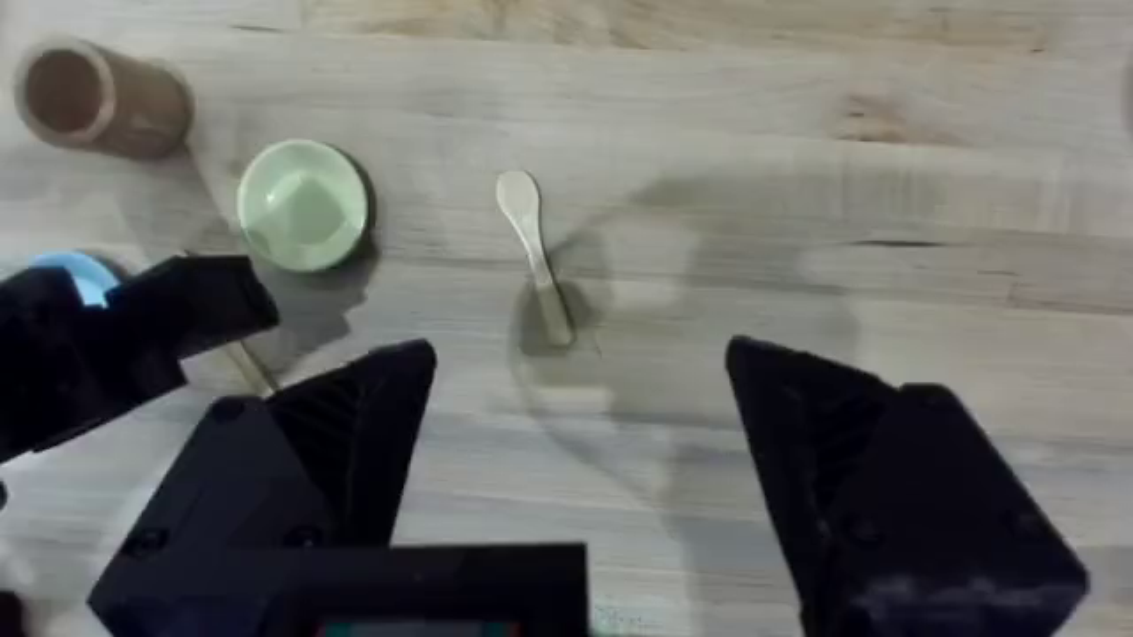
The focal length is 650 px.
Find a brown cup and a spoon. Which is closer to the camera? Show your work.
Brown cup: pixel (103, 103), depth ≈ 34.4 cm
Spoon: pixel (517, 191), depth ≈ 39.1 cm
Compare the depths: 34.4 < 39.1
Closer: brown cup
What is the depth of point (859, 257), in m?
0.388
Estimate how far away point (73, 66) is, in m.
0.356
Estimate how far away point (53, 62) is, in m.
0.349
